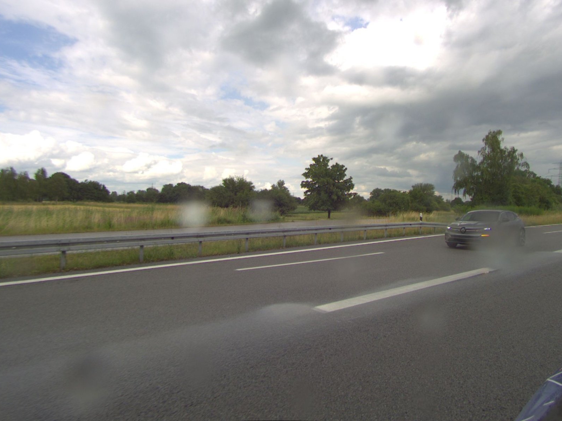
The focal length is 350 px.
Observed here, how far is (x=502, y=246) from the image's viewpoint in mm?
12802

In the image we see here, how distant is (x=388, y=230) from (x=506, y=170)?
64.1 metres

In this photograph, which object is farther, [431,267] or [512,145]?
[512,145]

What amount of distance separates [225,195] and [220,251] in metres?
44.3

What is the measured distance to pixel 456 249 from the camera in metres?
12.6

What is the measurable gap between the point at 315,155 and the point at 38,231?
132 feet

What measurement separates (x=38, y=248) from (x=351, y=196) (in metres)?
46.0

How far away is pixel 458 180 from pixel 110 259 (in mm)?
80889

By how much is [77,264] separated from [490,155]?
85.0 metres

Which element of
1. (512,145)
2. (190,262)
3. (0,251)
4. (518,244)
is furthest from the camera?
(512,145)

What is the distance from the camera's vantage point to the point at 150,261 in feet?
32.2

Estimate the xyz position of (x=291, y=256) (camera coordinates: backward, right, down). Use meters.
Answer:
(-10.89, 0.33, 1.39)

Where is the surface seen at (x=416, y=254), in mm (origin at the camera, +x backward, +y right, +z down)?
(-11195, 4331, 1360)

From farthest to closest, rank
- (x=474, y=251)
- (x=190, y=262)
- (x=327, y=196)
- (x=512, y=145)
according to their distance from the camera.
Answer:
(x=512, y=145)
(x=327, y=196)
(x=474, y=251)
(x=190, y=262)

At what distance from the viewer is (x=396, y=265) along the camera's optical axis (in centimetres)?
911

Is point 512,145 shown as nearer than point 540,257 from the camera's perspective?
No

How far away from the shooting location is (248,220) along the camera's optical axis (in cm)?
2646

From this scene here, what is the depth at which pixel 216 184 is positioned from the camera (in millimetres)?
61076

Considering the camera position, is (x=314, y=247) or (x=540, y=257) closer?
(x=540, y=257)

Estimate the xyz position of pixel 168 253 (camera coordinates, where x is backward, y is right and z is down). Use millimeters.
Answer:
(-10980, -3549, 1312)

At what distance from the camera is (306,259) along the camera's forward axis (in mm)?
10364

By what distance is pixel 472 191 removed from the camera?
7628cm

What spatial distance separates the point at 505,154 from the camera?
73.1 meters
